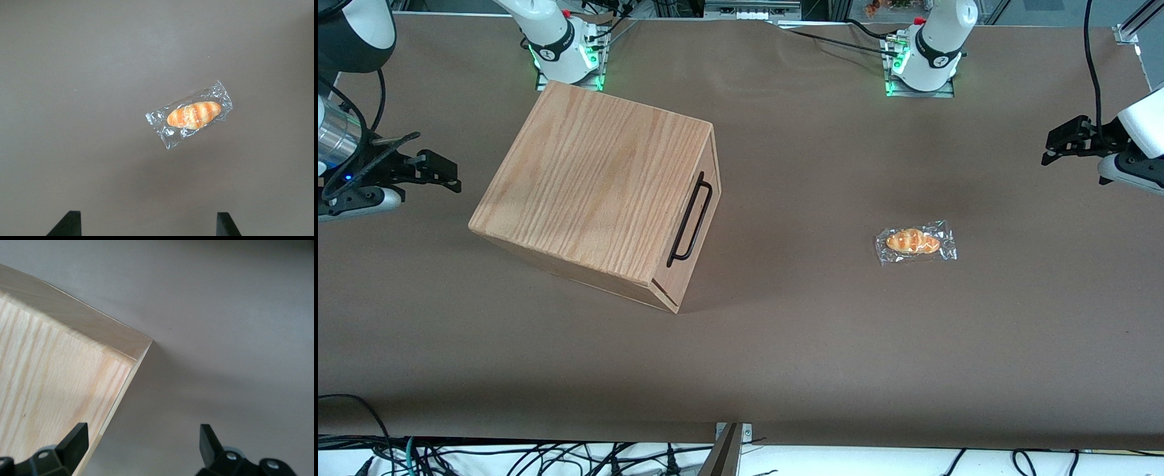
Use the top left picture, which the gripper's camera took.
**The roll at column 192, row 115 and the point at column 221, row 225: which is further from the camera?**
the roll at column 192, row 115

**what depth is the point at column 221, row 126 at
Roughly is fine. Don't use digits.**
fifty-eight centimetres

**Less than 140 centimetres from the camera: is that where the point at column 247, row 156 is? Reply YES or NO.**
YES

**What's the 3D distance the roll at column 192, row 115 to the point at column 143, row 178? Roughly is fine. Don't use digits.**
twenty-one centimetres

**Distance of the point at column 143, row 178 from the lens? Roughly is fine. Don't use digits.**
sixty centimetres

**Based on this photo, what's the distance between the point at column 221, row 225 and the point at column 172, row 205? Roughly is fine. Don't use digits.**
fifty centimetres

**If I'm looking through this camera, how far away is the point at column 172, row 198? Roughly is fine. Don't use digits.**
sixty centimetres

